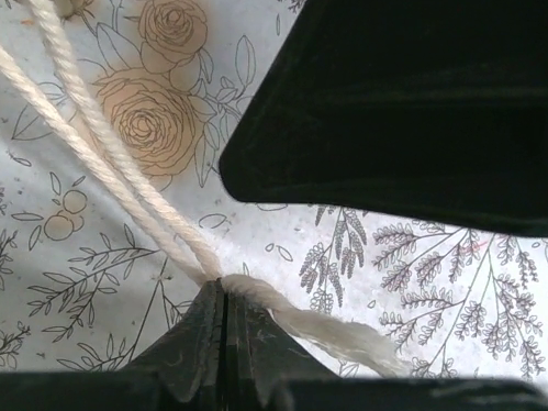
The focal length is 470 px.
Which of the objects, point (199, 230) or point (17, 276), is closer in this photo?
point (17, 276)

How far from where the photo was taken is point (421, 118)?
0.095 m

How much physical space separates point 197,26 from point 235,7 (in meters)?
0.019

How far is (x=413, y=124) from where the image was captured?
0.097 metres

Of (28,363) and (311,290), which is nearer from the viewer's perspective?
(28,363)

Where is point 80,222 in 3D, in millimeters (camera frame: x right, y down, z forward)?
(-67, 6, 160)

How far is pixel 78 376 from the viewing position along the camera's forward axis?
1.26 inches

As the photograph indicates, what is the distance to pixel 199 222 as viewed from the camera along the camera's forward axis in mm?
175

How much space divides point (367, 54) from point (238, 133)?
36 mm

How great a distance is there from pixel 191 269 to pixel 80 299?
0.040 m

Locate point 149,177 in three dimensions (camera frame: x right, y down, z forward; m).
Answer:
(-0.046, -0.010, 0.171)

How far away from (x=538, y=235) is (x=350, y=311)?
116 millimetres

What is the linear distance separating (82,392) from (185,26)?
0.175m

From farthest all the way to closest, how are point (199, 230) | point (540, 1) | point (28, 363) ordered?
point (199, 230), point (28, 363), point (540, 1)

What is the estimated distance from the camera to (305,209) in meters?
0.192

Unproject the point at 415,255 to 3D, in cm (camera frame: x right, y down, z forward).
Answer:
(6.1, 2.2, 20.7)

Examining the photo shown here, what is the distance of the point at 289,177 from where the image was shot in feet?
0.376

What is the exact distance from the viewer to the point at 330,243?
193mm

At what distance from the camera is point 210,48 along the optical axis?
0.611 ft

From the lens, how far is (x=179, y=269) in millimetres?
170

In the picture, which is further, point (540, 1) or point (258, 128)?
point (258, 128)

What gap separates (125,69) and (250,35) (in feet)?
0.173

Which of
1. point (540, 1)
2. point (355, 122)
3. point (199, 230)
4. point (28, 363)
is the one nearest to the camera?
point (540, 1)
